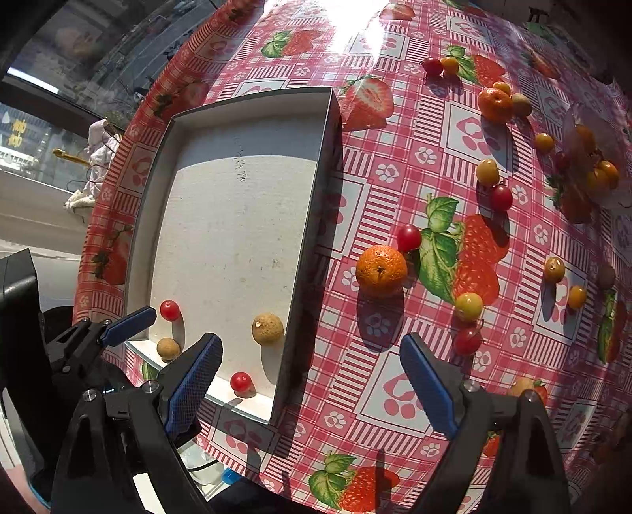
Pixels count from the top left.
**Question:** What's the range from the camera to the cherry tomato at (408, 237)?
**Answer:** I'd estimate 16.3 centimeters.

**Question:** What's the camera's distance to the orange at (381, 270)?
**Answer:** Somewhere near 15.4 centimeters.

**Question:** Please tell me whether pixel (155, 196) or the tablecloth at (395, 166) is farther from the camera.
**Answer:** Pixel (155, 196) is further.

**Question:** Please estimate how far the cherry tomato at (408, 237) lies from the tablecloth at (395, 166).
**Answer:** Roughly 6.8 centimeters in a straight line.

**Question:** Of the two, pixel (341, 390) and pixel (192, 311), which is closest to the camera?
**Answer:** Pixel (341, 390) is closest.

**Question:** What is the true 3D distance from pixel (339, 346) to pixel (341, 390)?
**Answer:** I'd say 3.9 centimeters.

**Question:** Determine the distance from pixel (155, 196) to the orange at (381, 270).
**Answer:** Close to 25.8 centimeters.

